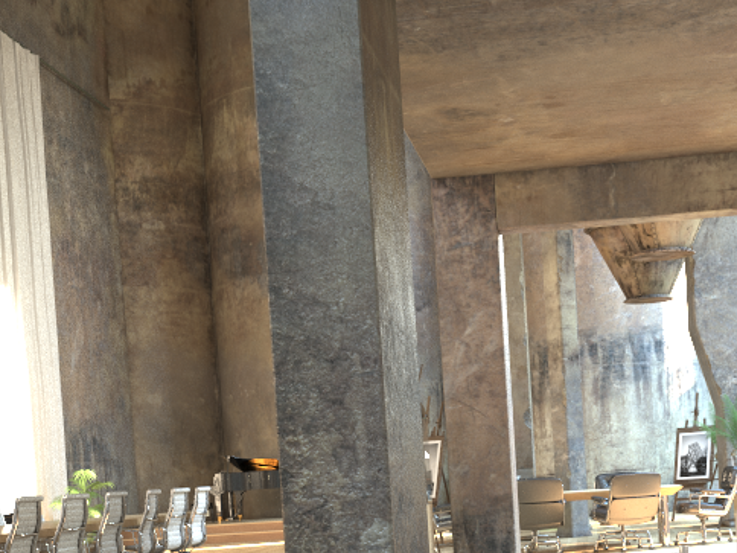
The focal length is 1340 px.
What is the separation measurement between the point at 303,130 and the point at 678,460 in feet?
57.3

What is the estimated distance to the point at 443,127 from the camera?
1144 cm

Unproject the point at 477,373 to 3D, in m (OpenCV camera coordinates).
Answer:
(1.05, 0.93, 12.99)

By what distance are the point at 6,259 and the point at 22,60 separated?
12.4 ft

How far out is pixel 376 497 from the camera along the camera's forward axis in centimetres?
528

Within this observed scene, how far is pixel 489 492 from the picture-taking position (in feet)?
42.0

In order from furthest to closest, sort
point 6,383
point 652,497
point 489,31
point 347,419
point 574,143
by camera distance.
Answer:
1. point 6,383
2. point 652,497
3. point 574,143
4. point 489,31
5. point 347,419

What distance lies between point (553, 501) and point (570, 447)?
13.0 feet

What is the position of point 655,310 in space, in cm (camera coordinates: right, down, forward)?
(561, 64, 2626)

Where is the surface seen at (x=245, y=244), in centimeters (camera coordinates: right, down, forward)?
(-247, -60, 2793)

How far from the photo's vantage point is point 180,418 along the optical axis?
1109 inches

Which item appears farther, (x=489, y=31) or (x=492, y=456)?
(x=492, y=456)

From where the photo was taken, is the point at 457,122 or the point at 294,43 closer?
the point at 294,43

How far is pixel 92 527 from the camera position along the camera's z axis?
11.4 meters

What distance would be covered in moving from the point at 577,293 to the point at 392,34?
20268 millimetres

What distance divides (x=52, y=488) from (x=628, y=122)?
1455 centimetres

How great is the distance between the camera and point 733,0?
8772 mm

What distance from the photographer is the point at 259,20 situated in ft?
18.5

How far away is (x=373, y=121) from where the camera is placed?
18.7 feet

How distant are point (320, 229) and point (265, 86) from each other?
0.61m

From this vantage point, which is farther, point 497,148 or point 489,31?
point 497,148

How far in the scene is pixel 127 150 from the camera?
2863 cm

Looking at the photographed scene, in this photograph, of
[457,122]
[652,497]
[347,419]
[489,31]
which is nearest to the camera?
[347,419]
